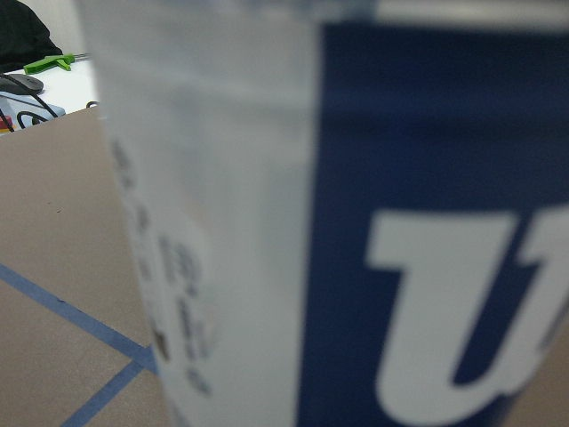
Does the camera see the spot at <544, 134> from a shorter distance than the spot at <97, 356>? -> Yes
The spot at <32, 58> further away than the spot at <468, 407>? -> Yes
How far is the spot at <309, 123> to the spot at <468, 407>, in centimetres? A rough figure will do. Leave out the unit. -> 9
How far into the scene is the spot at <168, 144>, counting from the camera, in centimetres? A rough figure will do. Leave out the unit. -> 11
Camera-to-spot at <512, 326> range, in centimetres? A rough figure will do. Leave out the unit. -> 10
